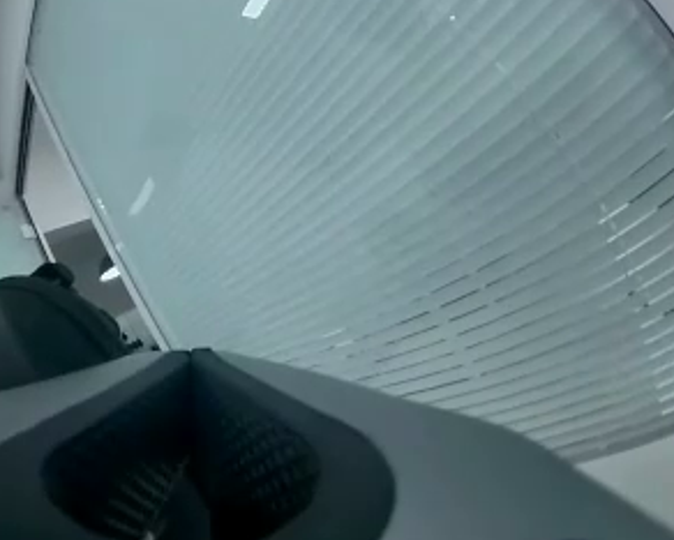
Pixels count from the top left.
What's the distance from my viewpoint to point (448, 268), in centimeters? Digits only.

46.6

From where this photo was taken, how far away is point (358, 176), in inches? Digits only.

18.3

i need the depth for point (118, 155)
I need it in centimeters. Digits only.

68.9

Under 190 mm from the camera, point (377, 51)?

No.

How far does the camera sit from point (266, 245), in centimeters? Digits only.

58.9

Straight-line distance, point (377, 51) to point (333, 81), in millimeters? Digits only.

68

